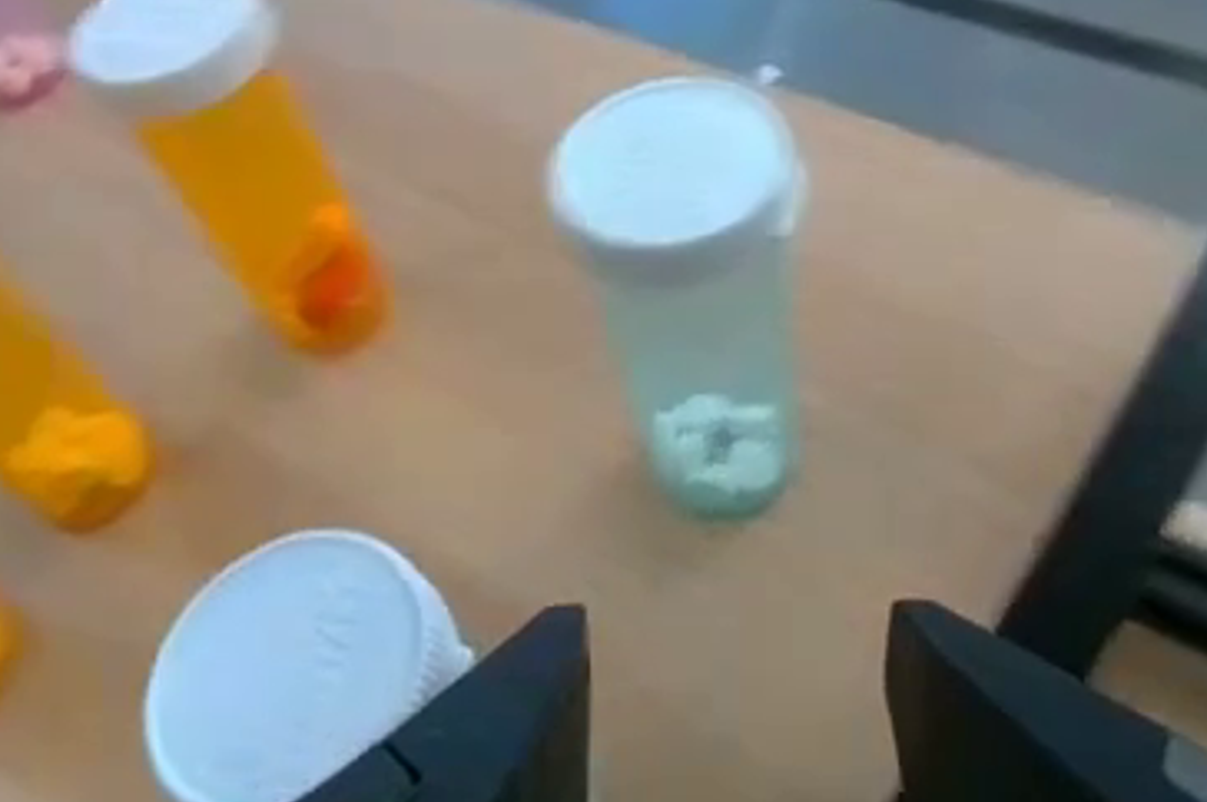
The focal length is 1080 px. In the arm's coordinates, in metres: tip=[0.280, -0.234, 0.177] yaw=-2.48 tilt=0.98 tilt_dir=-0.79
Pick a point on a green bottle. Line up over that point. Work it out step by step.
Green bottle: pixel (310, 677)
Going straight down, the gripper lands at: (787, 771)
Gap right in the picture ≈ -0.036 m
Gap up in the picture ≈ -0.011 m (measured in the arm's xy plane; from this camera angle, the point appears above the landing spot)
Picture right, in the arm's axes = (cos(yaw), sin(yaw)) = (cos(-2.48), sin(-2.48)) = (-0.789, -0.614)
Picture up, in the arm's axes = (-sin(yaw), cos(yaw)) = (0.614, -0.789)
Move = gap right × picture right + gap up × picture up = -0.036 × (-0.789, -0.614) + (-0.011) × (0.614, -0.789) = (0.022, 0.031) m
Target = tip + move = (0.280, -0.234) + (0.022, 0.031) = (0.302, -0.203) m
Distance to move = √(0.022² + 0.031²) = 0.038 m
Already lined up (within 0.02 m)? 0.038 ≥ 0.02, so no
